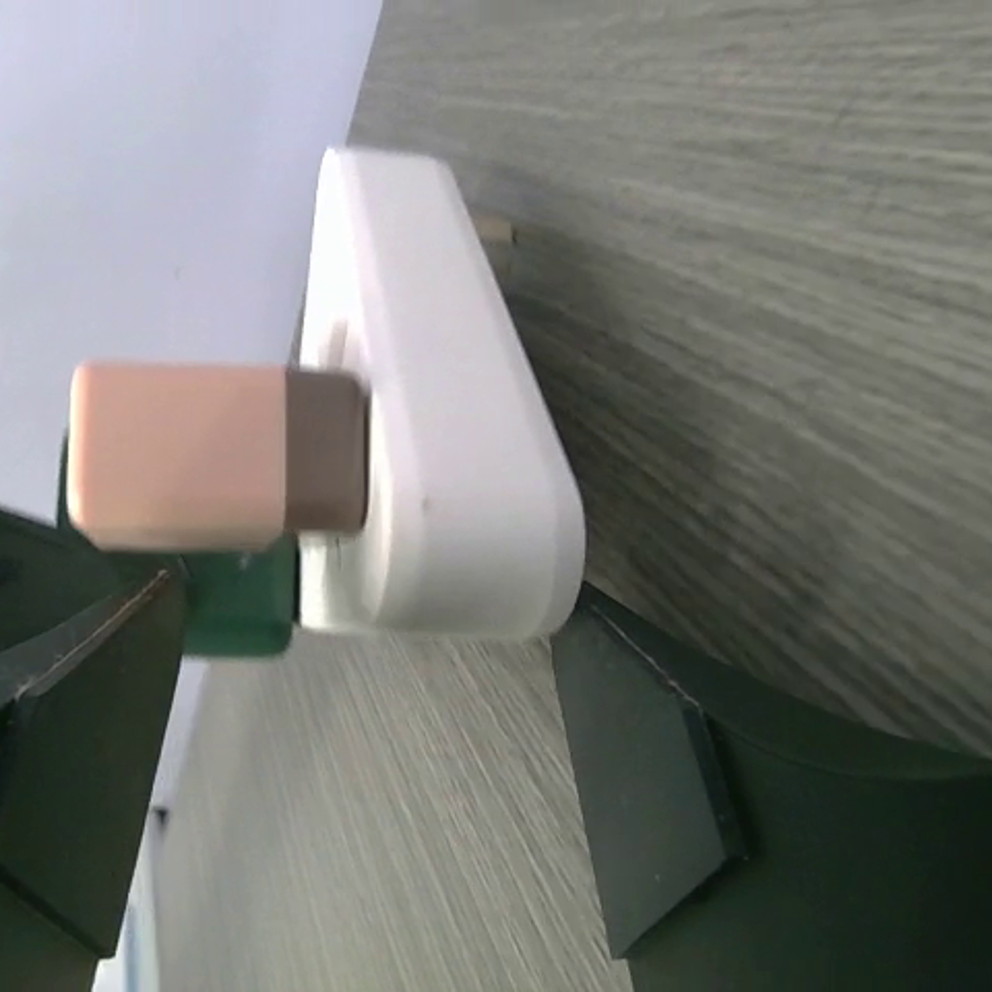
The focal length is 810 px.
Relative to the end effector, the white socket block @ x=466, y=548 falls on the right.
